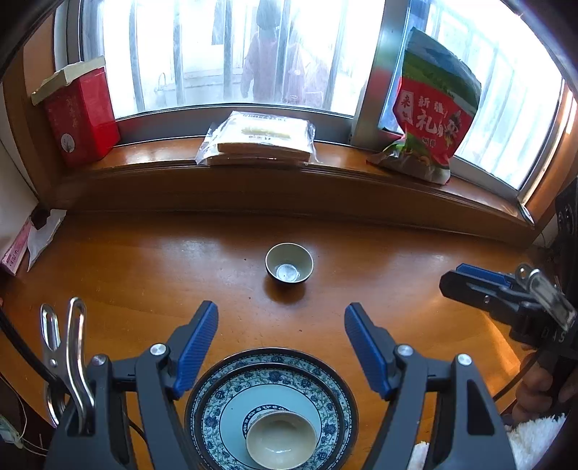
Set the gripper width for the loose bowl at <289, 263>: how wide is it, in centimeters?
6.2 centimeters

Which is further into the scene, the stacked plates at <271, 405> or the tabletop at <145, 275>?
The tabletop

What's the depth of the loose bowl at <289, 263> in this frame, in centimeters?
30.2 centimeters

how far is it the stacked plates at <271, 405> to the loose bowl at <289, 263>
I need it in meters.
0.183 meters

